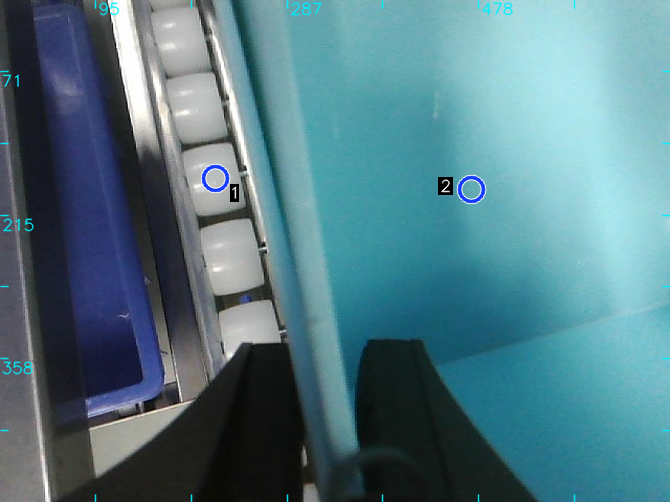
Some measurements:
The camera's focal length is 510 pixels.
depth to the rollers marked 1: 9.6 inches
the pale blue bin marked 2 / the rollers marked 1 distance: 4.6 inches
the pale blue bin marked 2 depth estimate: 8.2 inches
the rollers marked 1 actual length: 1.4 inches
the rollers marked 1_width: 0.9 inches
